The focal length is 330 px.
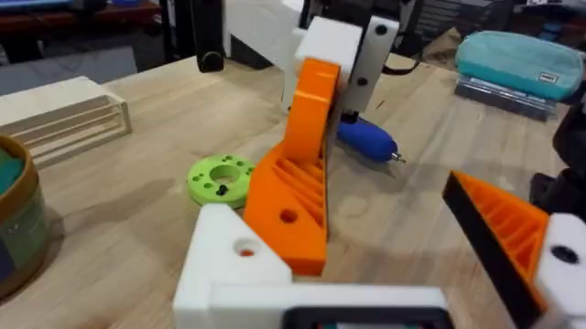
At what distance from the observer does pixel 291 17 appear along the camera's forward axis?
0.248 metres

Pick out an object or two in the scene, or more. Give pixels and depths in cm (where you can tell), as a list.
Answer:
- white holder (233, 260)
- wedge (298, 174): 14.0 cm
- green ring (222, 178)

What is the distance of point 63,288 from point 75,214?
9.3cm

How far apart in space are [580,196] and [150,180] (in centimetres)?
48.8

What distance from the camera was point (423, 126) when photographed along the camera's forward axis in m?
0.614

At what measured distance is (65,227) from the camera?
346mm

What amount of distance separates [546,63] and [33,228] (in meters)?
0.883

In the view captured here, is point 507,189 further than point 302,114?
Yes

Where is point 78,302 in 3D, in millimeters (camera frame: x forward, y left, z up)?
(286, 182, -115)

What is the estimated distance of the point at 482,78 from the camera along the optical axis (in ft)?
2.416

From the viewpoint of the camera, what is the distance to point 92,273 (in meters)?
0.308

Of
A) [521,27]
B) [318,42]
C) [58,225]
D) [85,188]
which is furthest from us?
[521,27]

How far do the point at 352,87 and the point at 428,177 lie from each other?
0.301 meters

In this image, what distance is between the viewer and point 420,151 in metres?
0.543

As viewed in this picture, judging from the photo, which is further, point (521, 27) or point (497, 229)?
point (521, 27)

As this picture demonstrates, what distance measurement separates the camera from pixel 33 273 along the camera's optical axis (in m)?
0.298

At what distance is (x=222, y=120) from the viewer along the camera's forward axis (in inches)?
21.72

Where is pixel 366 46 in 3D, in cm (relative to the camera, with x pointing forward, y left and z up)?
(22.1, -5.1, 8.1)
